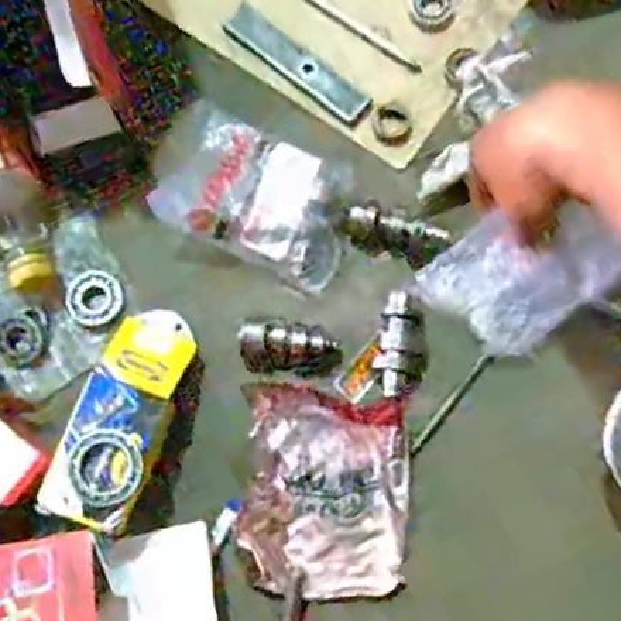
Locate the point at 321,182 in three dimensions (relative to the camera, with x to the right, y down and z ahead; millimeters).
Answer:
(7, -89, 566)

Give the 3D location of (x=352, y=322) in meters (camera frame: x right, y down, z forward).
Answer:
(0.030, 0.009, 0.590)

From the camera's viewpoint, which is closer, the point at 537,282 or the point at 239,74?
the point at 537,282

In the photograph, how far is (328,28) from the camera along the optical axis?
626 mm

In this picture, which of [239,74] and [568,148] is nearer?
[568,148]

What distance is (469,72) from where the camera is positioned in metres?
0.57

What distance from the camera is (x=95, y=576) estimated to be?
1.617 ft

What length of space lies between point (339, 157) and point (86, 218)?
19.0 cm

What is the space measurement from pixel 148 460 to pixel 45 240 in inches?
7.30

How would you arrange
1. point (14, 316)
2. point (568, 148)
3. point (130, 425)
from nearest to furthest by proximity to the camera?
point (568, 148)
point (130, 425)
point (14, 316)

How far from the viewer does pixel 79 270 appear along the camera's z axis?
585mm

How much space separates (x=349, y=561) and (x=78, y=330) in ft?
0.82

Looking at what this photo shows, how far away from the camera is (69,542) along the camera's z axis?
1.613 ft

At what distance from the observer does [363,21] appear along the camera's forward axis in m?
0.62

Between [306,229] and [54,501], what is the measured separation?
24.4 cm

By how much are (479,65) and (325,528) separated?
0.34 meters

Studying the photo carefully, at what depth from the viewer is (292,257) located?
22.35 inches

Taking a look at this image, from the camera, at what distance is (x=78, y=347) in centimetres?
58.2

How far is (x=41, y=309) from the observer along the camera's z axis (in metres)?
0.59

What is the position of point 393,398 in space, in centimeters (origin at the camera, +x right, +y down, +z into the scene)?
(5.6, 5.9, 54.7)

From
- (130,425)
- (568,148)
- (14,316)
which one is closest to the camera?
(568,148)

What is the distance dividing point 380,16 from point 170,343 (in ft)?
0.98

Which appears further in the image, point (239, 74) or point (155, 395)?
point (239, 74)
